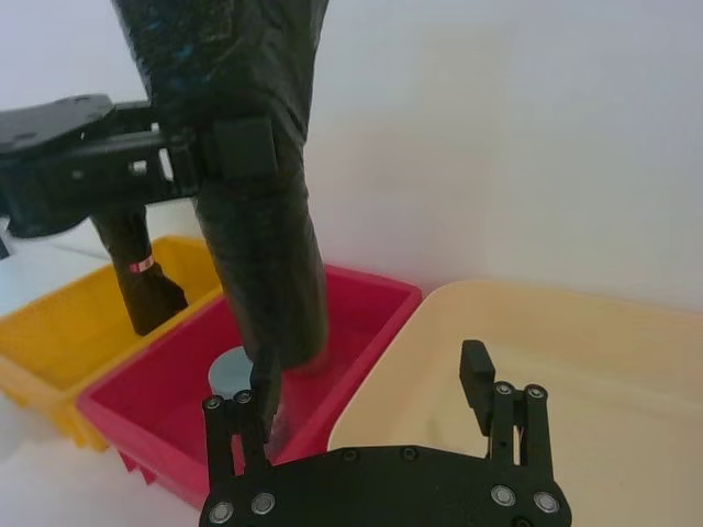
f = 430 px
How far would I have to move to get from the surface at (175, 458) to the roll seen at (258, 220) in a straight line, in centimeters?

approximately 18.3 cm

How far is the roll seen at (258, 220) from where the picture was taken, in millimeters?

approximately 157 mm

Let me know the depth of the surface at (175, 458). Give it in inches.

approximately 10.2 in

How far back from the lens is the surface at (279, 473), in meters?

approximately 0.111 m

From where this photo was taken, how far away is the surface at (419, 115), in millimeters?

approximately 359 mm

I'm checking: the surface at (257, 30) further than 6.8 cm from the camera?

yes

